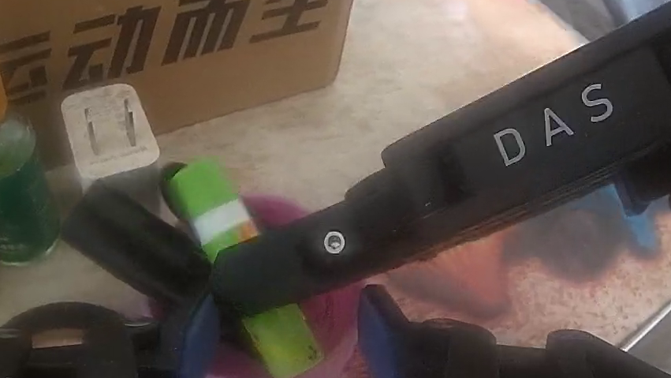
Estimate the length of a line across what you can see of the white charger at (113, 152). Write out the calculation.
Actual size ≈ 2.6 cm
Endpoints: (75, 163), (156, 140)
Size in the image = √((156 − 75)² + (163 − 140)²) = 84 px
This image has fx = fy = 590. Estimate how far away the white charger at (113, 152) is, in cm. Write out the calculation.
Depth = focal length × actual size ÷ size in the image = 590 × 2.6 ÷ 84 = 18.3 cm
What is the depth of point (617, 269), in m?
0.220
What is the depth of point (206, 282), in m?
0.147
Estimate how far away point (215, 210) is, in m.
0.154
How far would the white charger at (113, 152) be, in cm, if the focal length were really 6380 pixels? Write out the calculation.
Depth = focal length × actual size ÷ size in the image = 6380 × 2.6 ÷ 84 = 197.5 cm
